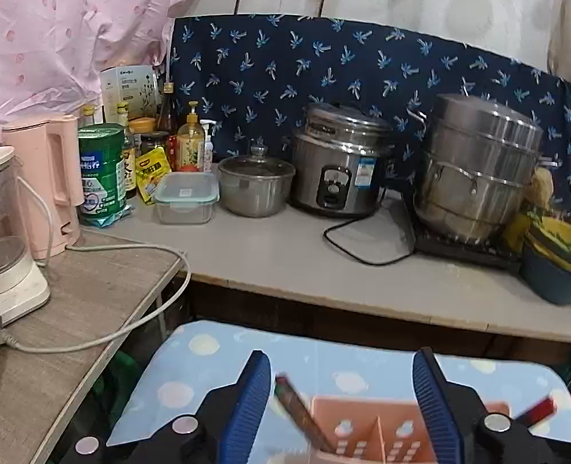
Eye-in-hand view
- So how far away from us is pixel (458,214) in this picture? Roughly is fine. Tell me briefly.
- In this image, the depth of pixel (458,214) is roughly 0.70 m.
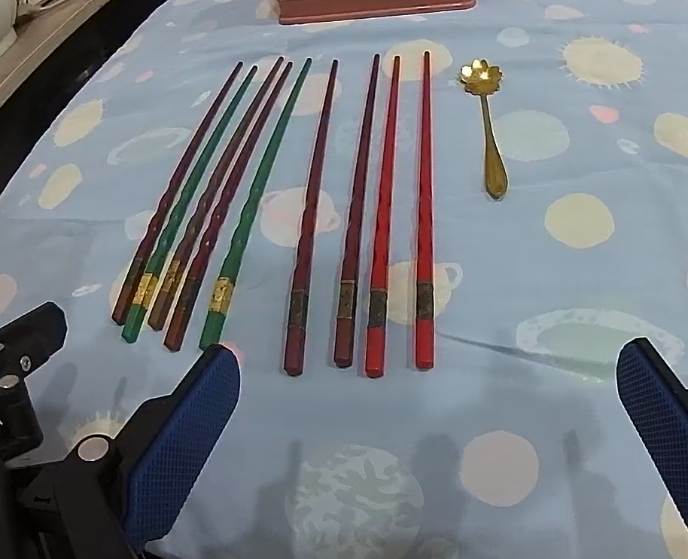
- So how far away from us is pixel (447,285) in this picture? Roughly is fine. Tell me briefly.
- In this image, the depth of pixel (447,285) is roughly 0.21 m.
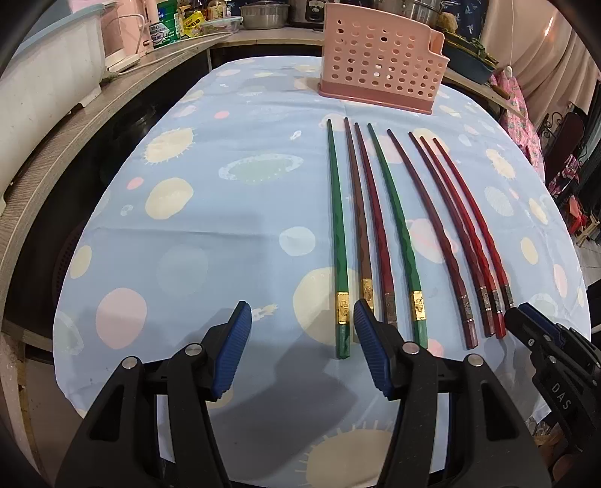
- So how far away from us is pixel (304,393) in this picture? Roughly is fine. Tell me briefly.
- In this image, the depth of pixel (304,393) is roughly 0.11 m.
